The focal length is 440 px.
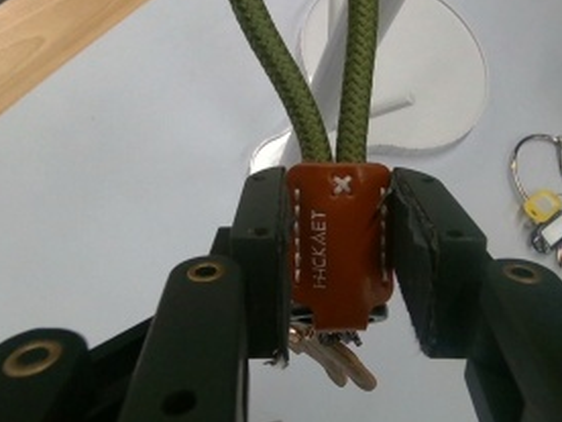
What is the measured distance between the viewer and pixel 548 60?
0.41 meters

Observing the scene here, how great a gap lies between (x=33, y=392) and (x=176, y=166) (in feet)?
0.90

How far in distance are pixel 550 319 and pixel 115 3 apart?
1.320ft

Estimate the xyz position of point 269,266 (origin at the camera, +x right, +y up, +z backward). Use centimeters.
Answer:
(-0.2, -1.0, -7.8)

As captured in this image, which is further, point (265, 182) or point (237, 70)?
point (237, 70)

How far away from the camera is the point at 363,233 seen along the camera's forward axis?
0.326 feet

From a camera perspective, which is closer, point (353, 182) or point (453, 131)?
point (353, 182)

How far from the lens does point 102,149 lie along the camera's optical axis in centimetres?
31.4

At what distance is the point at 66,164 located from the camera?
0.31 metres

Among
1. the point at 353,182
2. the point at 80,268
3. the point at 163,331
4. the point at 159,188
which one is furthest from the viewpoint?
the point at 159,188

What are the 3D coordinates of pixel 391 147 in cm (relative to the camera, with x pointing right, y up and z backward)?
(8.7, 4.9, -34.2)

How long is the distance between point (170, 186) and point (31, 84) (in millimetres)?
135

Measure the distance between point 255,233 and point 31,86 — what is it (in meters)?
0.33

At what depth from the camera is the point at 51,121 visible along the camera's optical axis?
1.030 feet

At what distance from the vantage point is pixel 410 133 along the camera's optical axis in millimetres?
346

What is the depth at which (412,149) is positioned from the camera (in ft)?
1.13

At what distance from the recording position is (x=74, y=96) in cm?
32.2

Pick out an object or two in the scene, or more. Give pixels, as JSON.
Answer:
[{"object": "keys", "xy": [328, 355]}]
